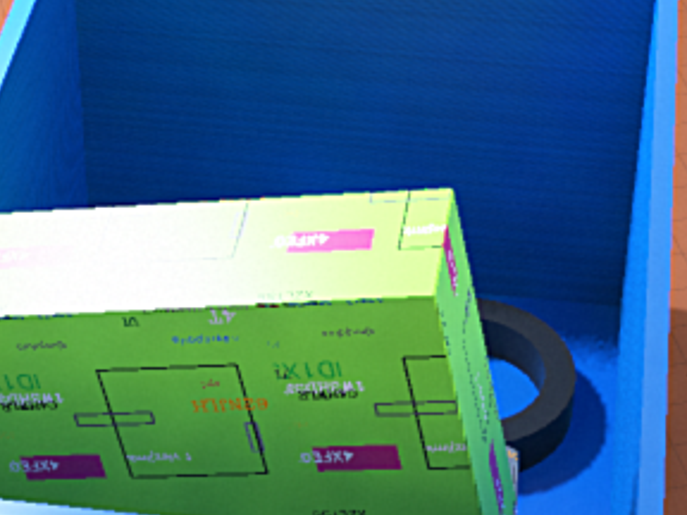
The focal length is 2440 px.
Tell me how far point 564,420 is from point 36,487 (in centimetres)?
31.7

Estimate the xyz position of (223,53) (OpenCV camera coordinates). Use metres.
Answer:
(-0.060, -0.101, 1.205)

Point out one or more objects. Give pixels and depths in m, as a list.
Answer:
- box [225, 365]: 0.915 m

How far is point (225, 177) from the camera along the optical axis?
125.6 cm

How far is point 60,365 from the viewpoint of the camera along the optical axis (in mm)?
928

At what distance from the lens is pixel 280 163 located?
124.5cm

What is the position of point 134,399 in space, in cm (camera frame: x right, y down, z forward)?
(-8.0, 5.4, 93.4)

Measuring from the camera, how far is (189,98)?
1226 millimetres

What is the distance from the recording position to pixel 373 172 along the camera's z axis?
1.242 m

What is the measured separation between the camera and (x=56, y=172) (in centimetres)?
119.1

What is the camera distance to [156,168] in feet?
4.126

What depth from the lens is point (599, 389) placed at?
1.231m
